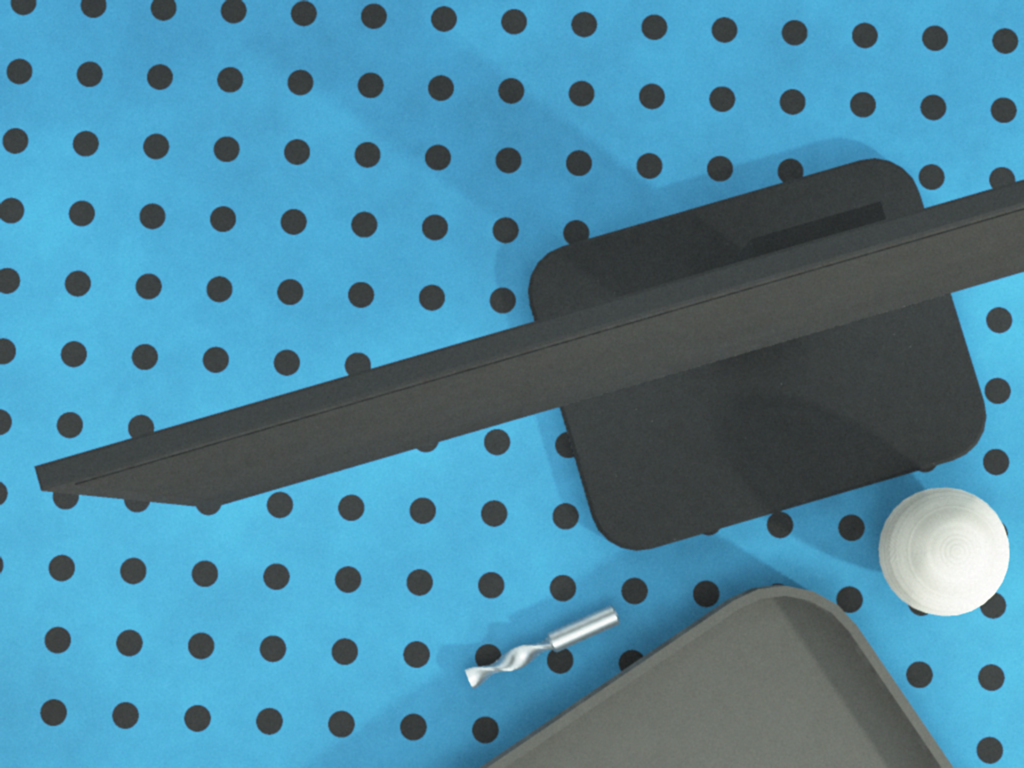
Prompt: What is the distance between the camera and pixel (153, 73)?
Options: 111 cm | 161 cm | 77 cm
Response: 111 cm

Prompt: Estimate the distance from the camera to the monitor at (679, 423).
Options: 109 cm | 76 cm
Response: 109 cm

Prompt: Depth to the ball at (943, 551), please.
Options: 174 cm | 295 cm | 103 cm
Response: 103 cm

Prompt: Checking: how far is pixel (787, 426) from my camera right now?
Options: 232 cm | 495 cm | 1055 cm | 109 cm
Response: 109 cm

